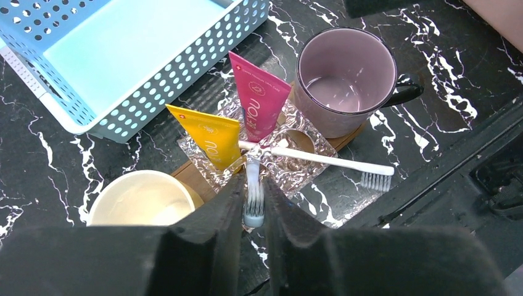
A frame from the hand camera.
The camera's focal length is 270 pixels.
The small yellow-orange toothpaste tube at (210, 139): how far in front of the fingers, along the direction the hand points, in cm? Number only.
4.7

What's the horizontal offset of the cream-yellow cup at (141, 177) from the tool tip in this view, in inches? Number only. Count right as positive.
-3.4

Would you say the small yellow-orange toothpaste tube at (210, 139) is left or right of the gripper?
left

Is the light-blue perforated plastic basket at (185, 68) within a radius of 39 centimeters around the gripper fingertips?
Yes

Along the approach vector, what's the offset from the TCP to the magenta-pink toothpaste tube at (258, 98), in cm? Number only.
7.0

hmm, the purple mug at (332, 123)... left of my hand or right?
right

